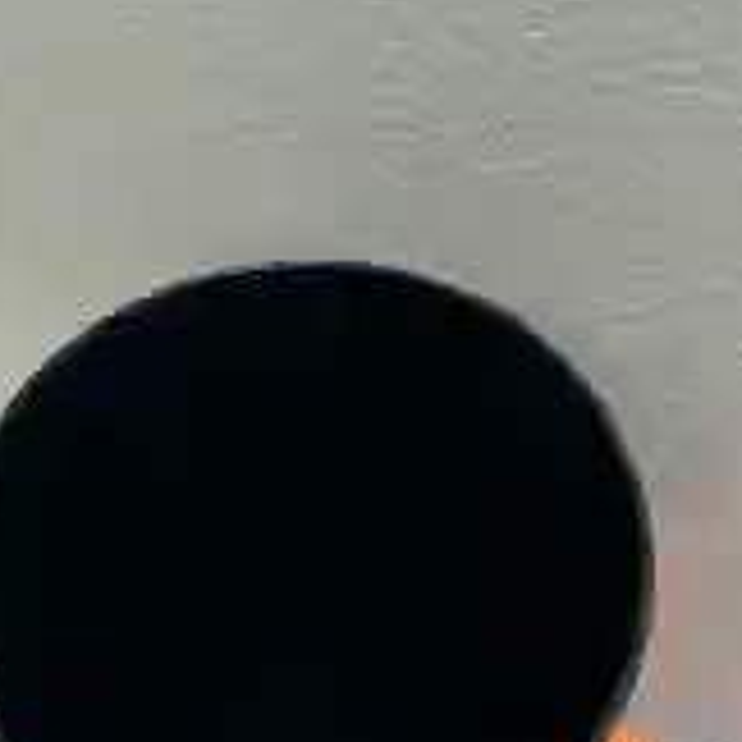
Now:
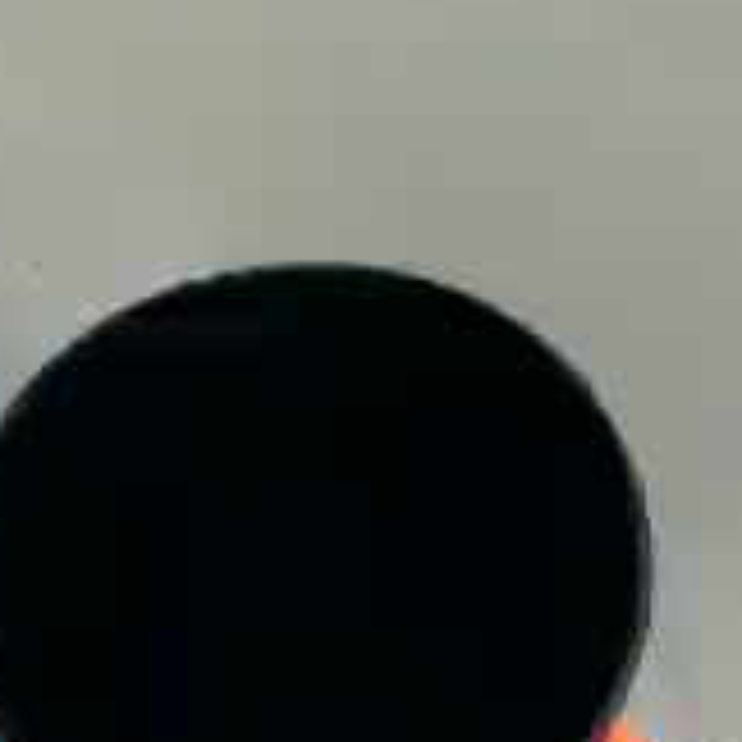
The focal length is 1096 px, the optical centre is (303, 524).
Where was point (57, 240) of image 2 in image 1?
out of view
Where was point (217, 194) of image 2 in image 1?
out of view
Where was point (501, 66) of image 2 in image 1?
out of view
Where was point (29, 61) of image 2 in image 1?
out of view
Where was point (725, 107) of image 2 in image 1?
out of view
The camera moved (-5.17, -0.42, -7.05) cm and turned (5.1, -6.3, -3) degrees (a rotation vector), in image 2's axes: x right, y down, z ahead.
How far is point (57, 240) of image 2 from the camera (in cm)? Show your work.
In image 1: out of view, so can't triangulate
Depth ≈ 33.1 cm
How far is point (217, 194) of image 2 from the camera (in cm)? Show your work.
In image 1: out of view, so can't triangulate
Depth ≈ 27.5 cm
